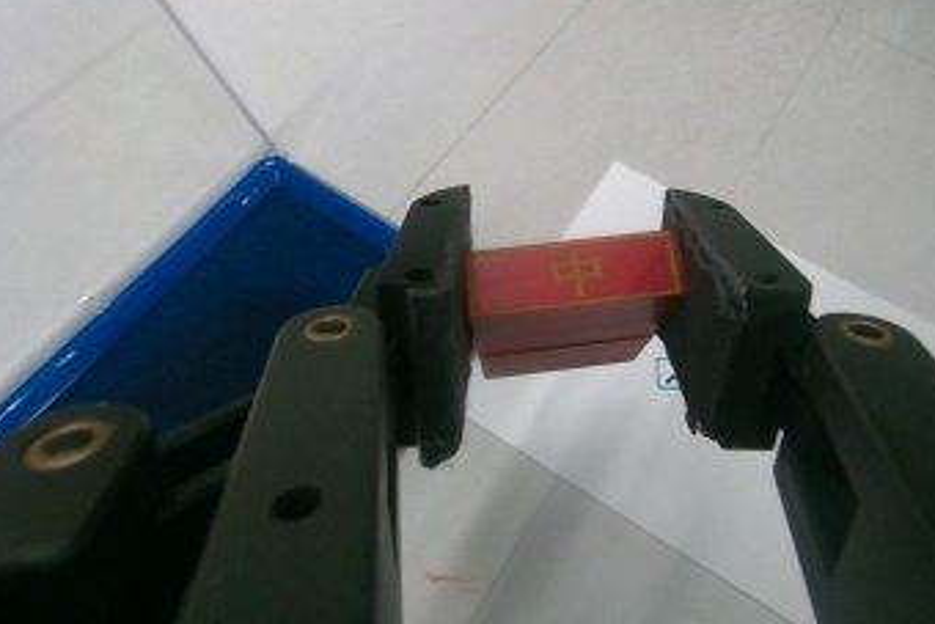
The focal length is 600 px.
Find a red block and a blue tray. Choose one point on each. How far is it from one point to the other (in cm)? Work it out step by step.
Red block: at (570, 298), depth: about 9.7 cm
Blue tray: at (160, 295), depth: about 16.7 cm
Offset across the image: about 11.0 cm
Depth offset = 16.7 - 9.7 = 7.0 cm
Distance = sqrt(offset across the image^2 + depth offset^2) = sqrt(11.0^2 + 7.0^2) = 13.0 cm
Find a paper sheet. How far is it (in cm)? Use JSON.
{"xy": [716, 507], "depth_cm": 16.2}
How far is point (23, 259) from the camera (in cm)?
18.5
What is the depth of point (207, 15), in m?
0.234
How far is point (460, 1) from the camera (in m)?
0.245
